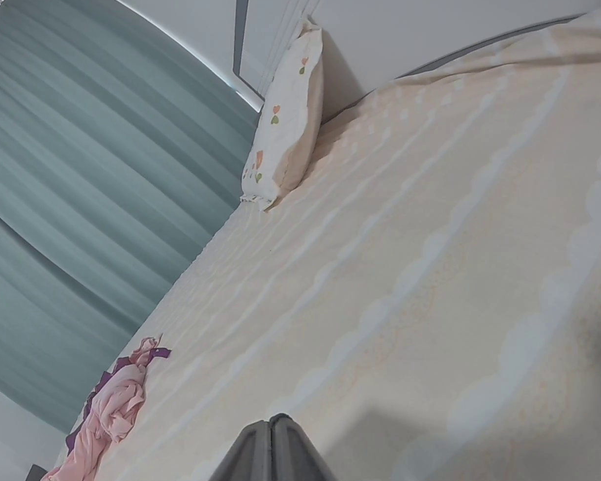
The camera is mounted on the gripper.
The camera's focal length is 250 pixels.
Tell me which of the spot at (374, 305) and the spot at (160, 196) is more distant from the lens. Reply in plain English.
Between the spot at (374, 305) and the spot at (160, 196), the one lying at greater depth is the spot at (160, 196).
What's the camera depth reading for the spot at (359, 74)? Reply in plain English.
By my estimate, the spot at (359, 74) is 548 mm from the camera.
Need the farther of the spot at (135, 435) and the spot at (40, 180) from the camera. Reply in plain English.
Between the spot at (135, 435) and the spot at (40, 180), the one lying at greater depth is the spot at (40, 180).
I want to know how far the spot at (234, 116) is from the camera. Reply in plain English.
The distance between the camera and the spot at (234, 116) comes out to 1440 mm.
